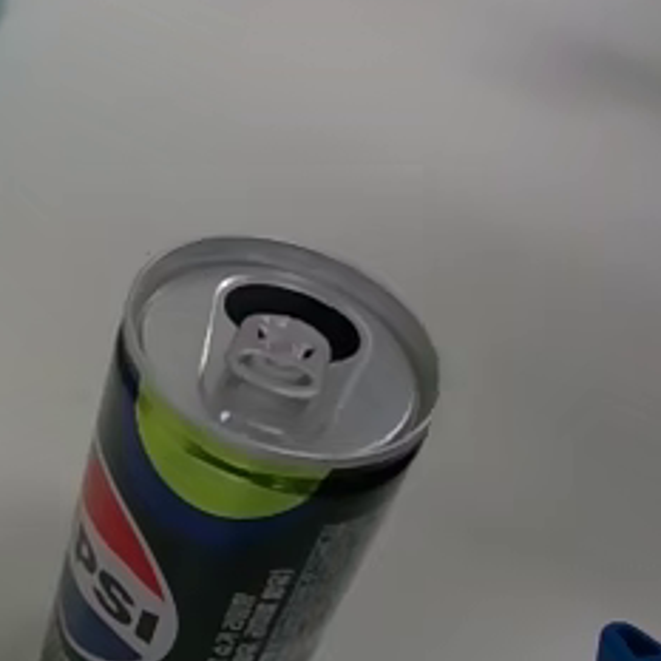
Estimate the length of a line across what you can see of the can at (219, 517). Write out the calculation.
Actual size ~ 4.8 cm
Opposite edges: (82, 480), (361, 556)
Size in the image = sqrt((361 - 82)**2 + (556 - 480)**2) = 289 px
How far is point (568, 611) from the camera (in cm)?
28.0
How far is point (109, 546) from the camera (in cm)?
18.7
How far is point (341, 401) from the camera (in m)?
0.17
